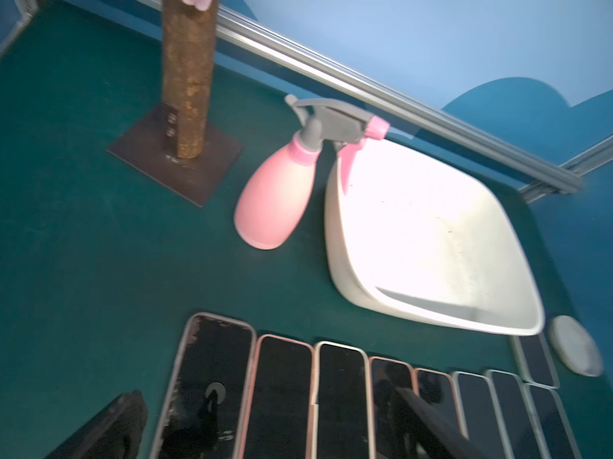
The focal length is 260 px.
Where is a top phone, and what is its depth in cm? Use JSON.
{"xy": [277, 429], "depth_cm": 26.6}
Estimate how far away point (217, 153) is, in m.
0.384
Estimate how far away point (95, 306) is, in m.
0.259
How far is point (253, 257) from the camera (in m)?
0.340
